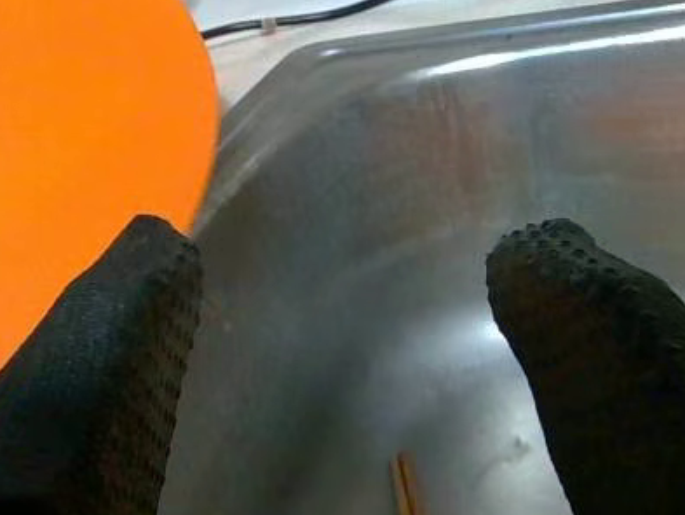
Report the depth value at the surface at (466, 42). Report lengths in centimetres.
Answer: Approximately 34.3 centimetres.
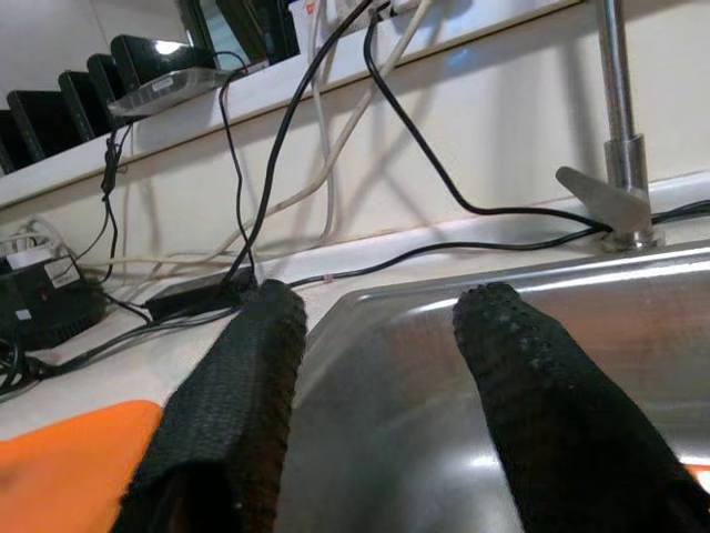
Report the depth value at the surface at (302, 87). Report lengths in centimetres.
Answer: Approximately 40.3 centimetres.
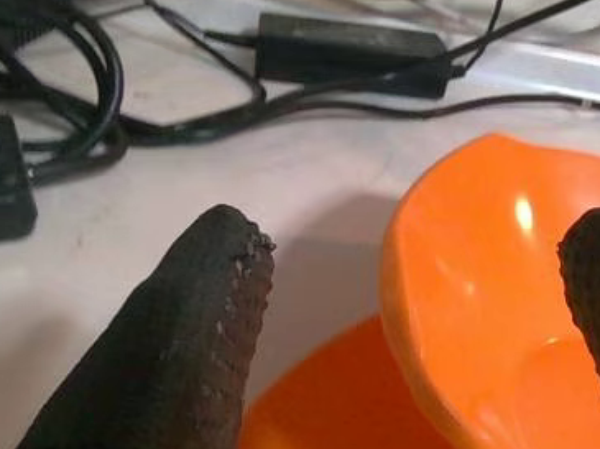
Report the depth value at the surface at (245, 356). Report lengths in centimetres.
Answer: Approximately 8.6 centimetres.
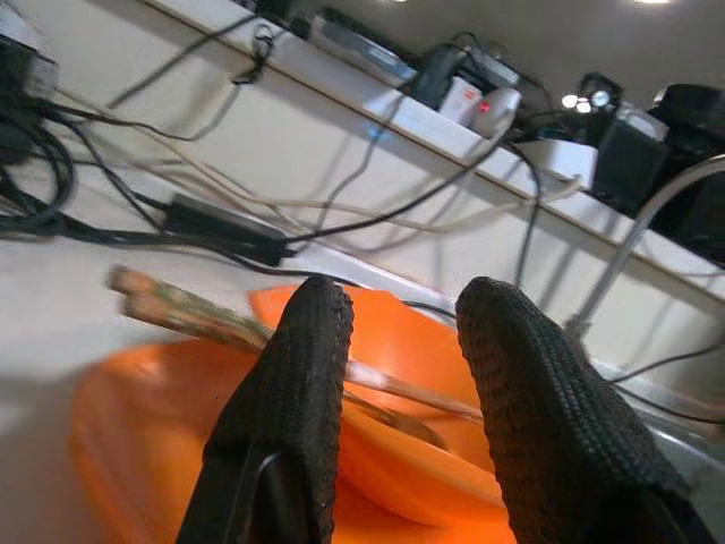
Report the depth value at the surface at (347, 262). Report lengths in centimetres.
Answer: Approximately 59.9 centimetres.
